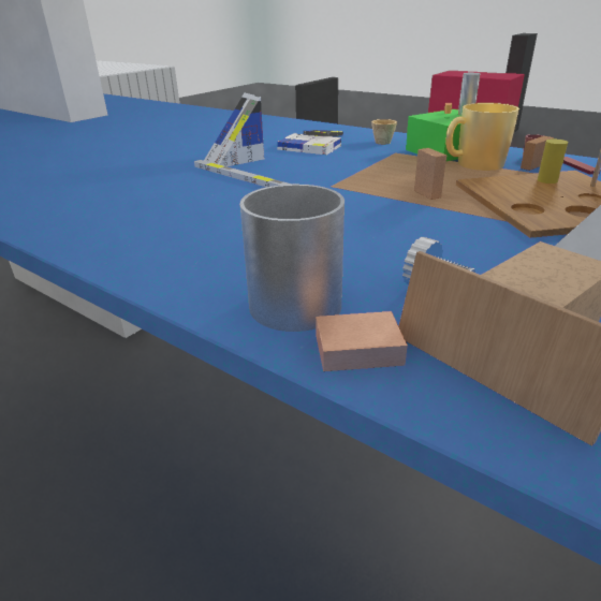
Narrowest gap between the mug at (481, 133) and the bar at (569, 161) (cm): 9.4
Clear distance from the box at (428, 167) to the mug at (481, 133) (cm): 11.8
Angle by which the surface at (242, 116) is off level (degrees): 49
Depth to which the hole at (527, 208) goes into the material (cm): 0.6
